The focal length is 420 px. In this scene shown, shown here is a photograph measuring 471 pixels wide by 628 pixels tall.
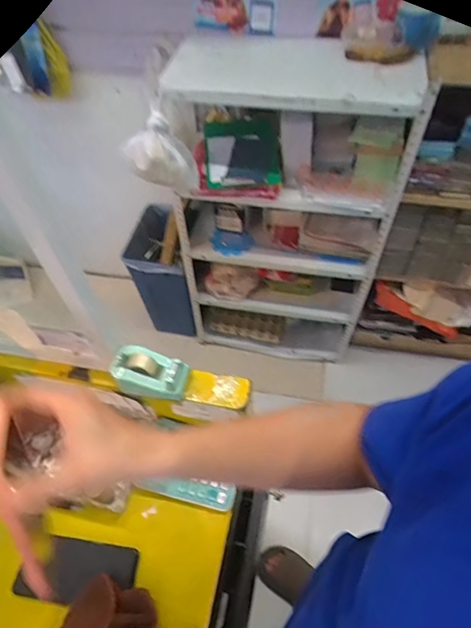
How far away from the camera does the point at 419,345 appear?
1630mm

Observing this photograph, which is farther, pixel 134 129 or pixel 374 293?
pixel 374 293

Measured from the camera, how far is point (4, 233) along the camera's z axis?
1673mm

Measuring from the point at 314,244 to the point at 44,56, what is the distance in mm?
876

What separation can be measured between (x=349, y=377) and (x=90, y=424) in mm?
1478

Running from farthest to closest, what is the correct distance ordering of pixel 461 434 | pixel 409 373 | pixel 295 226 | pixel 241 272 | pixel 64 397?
pixel 409 373, pixel 241 272, pixel 295 226, pixel 64 397, pixel 461 434

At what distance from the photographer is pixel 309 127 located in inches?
38.35

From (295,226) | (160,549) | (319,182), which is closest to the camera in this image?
(160,549)

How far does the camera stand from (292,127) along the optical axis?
1.006m

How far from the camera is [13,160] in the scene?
4.819ft

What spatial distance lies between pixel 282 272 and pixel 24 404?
3.639 feet

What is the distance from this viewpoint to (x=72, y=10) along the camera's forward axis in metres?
1.079

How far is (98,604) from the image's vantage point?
1.649 feet

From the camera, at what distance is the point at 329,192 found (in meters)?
1.087

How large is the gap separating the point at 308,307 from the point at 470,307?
0.550 m

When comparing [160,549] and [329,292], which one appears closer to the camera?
[160,549]

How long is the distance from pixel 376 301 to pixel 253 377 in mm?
624

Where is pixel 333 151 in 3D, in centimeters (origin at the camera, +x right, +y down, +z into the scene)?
(24.2, -40.3, 103.7)

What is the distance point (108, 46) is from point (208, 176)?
1.571 feet

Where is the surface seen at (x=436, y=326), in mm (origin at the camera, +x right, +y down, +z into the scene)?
(715, 43, 1492)

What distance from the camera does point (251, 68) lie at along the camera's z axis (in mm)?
1045

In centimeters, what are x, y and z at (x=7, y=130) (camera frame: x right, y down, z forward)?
(-74.7, -60.5, 137.9)

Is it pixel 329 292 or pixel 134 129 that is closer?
pixel 134 129
